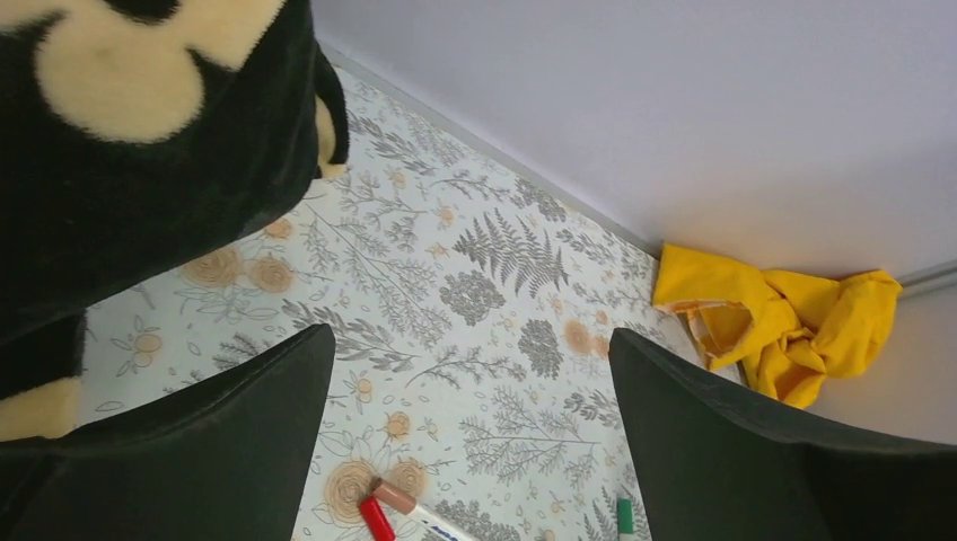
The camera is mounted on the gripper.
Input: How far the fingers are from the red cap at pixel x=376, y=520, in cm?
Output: About 22.8 cm.
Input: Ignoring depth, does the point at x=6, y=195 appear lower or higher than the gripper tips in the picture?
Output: Higher.
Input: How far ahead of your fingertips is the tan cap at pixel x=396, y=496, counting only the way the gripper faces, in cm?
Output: About 1.5 cm.
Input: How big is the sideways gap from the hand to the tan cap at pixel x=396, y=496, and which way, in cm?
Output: 5.6 cm left.
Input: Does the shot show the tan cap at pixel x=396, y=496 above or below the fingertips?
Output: Below.
